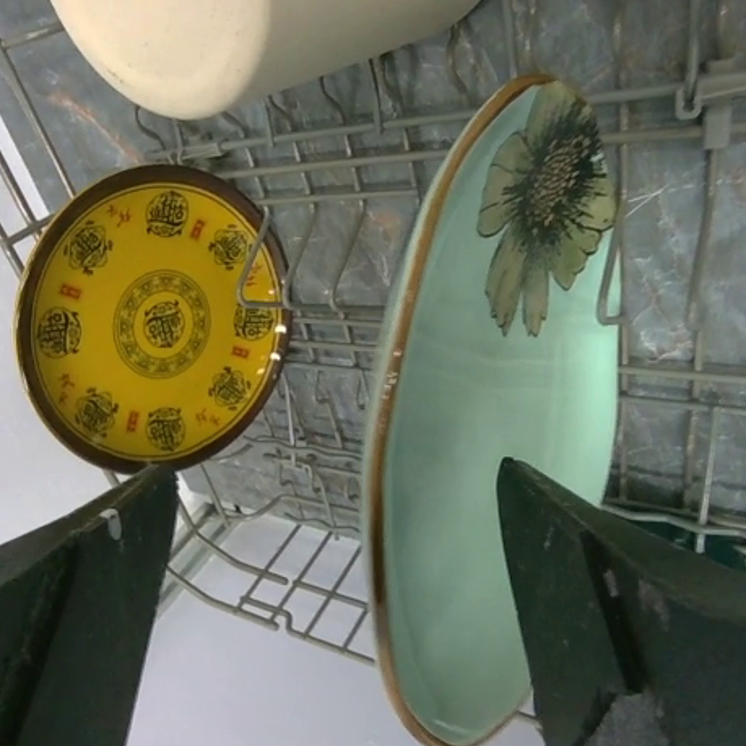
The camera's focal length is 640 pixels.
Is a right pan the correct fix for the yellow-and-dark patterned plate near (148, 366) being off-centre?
no

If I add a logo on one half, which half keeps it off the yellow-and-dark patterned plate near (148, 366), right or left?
right

